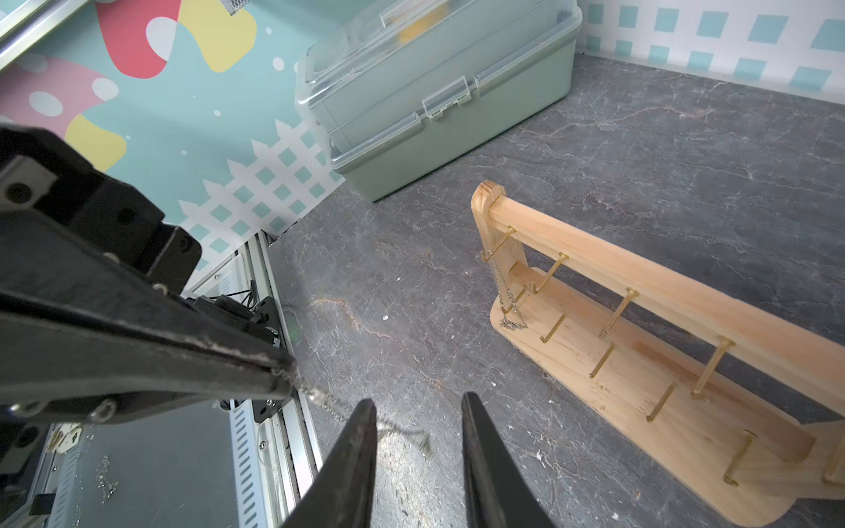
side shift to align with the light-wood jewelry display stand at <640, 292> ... Right by 12.1 cm.
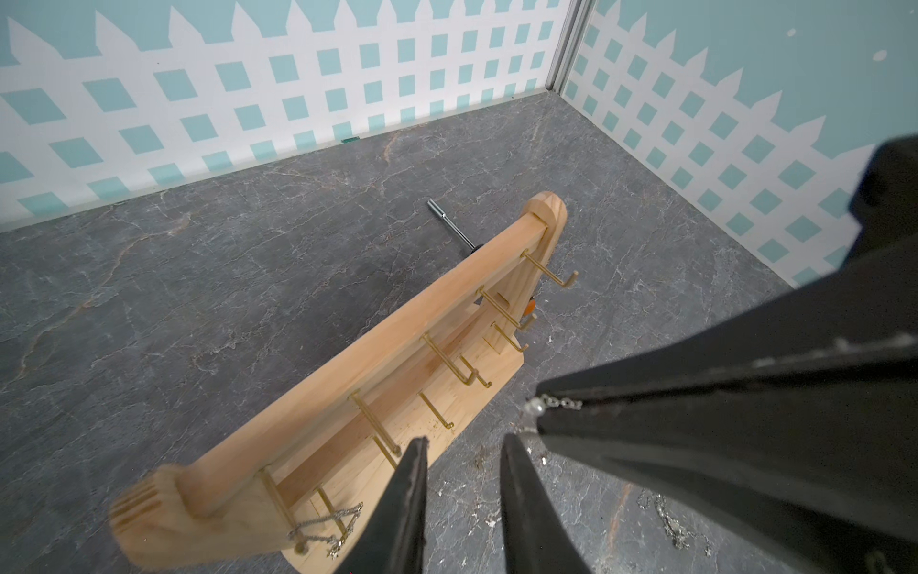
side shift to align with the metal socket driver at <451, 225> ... Left by 1.6 cm.
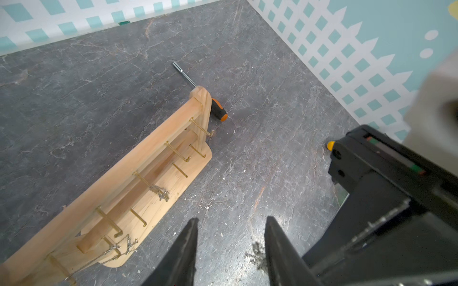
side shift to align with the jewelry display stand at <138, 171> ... Left by 9.3 cm.
